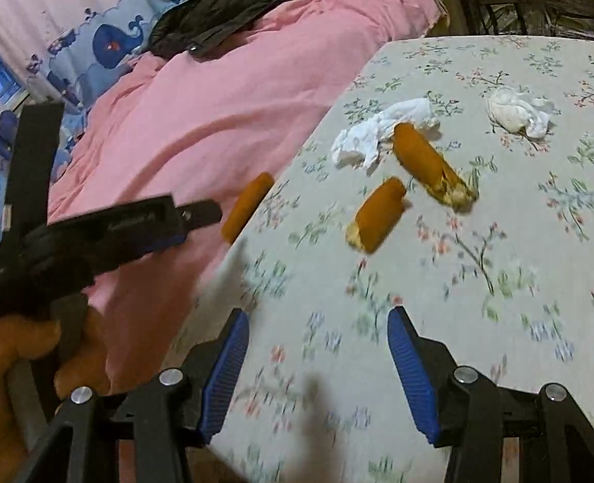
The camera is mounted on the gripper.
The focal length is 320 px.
- From the camera, how far is the point at [561, 282]? A rough figure will do. Reply in plain English.
- The point at [561, 282] appears at a camera distance of 0.12 meters.
- From this vantage point, how far off is the point at [164, 45]? A rough figure will do. Reply in plain English.
- The camera sees the point at [164, 45] at a depth of 0.96 meters.
- Which is the far one, the point at [359, 412] or the point at [253, 273]? Reply in plain English.
- Between the point at [359, 412] and the point at [253, 273], the object deeper in the scene is the point at [253, 273].
- How far off is the point at [164, 45] from the point at [328, 89]? A rough figure will do. Reply in plain English.
- A string stretched from the point at [328, 89] to the point at [164, 45] would measure 0.99 meters.
